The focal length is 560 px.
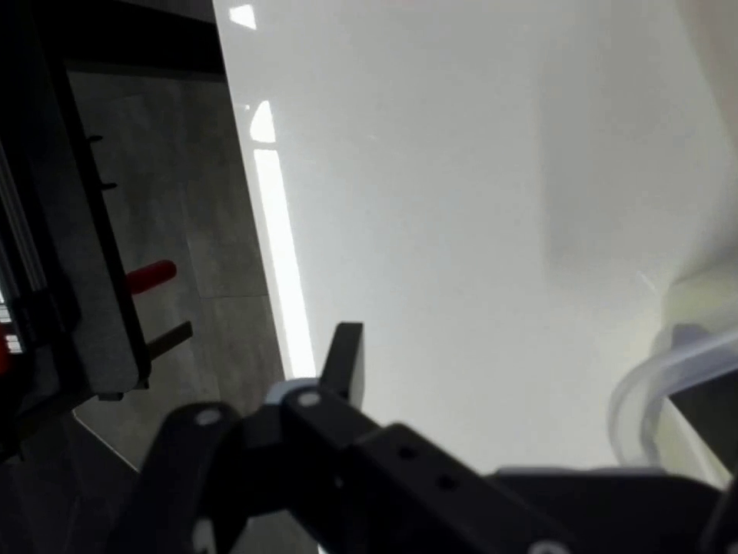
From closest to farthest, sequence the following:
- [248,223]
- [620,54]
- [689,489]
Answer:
[689,489] → [620,54] → [248,223]

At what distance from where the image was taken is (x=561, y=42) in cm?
20.0

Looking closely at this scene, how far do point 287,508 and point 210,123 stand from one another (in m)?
1.186

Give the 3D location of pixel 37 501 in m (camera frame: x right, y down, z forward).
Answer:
(-0.949, 0.645, 1.687)

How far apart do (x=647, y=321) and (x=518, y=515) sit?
0.170 metres

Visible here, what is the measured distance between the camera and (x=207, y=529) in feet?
0.279

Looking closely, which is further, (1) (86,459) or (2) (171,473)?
(1) (86,459)

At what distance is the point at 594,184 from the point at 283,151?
0.128 metres

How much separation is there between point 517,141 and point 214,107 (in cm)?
108.6

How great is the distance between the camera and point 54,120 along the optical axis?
40.4 centimetres

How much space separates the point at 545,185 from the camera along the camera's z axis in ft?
0.704

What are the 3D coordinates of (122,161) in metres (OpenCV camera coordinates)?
(-0.545, -0.256, 1.295)

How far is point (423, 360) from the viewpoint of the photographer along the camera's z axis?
25.0 cm

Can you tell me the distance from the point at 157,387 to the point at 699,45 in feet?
4.762

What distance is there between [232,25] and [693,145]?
186 mm

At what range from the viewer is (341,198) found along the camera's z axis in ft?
0.794

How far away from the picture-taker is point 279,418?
11.6 cm

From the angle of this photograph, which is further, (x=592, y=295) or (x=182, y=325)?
(x=182, y=325)

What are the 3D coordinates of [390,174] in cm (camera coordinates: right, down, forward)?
(0.9, -4.2, 23.2)

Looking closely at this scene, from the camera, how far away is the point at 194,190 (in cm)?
125.6

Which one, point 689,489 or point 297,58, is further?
point 297,58

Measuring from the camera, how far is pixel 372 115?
22.8cm

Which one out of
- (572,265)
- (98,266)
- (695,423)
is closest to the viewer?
(695,423)
